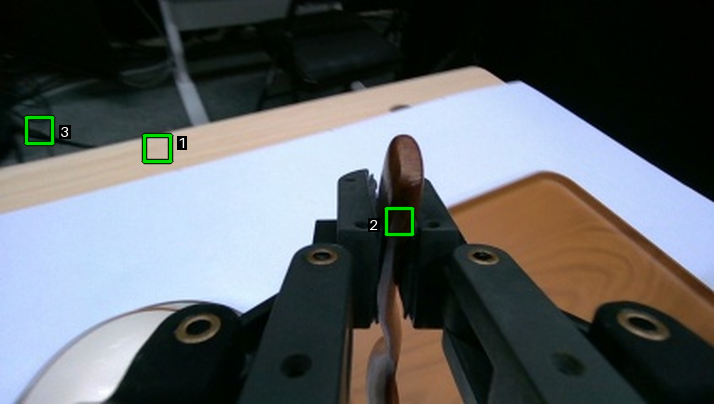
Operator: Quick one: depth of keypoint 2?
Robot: About 84 mm
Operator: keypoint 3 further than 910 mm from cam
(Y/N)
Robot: Y
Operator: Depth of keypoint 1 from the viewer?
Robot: About 474 mm
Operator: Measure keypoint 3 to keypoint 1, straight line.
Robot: About 1354 mm
